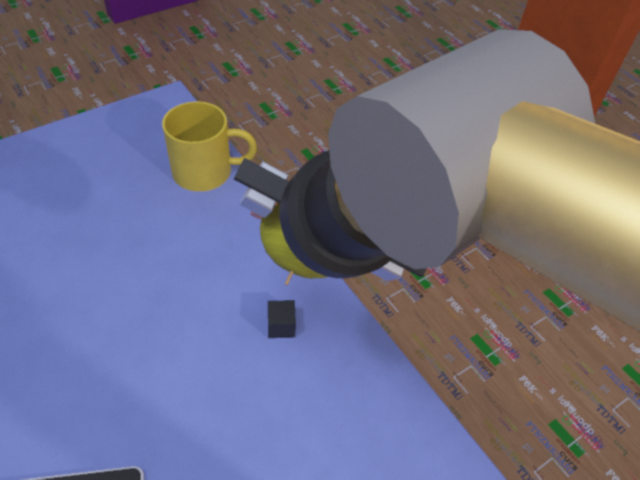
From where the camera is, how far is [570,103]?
8.59 inches

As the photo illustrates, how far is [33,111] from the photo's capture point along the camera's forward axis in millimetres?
1924

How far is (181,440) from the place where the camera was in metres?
0.59

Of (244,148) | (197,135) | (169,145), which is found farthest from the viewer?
(244,148)

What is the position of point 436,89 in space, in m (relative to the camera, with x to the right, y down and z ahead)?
(0.039, -0.051, 0.205)

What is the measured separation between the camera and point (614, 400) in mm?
1405

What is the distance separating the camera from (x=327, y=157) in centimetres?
34.6

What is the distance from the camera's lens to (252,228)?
30.23 inches

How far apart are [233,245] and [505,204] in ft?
1.89

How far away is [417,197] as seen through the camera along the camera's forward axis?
0.689ft

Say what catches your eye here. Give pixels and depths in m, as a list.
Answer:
- cube [281,319]: 0.651 m

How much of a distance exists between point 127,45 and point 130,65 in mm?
122

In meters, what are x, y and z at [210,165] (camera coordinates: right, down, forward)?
(-0.140, -0.095, 0.772)

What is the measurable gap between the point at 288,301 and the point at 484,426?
865 millimetres

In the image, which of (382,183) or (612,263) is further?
(382,183)

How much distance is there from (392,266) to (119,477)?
0.36 meters

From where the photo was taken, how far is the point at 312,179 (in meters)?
0.33

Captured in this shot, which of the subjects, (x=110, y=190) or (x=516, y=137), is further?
(x=110, y=190)
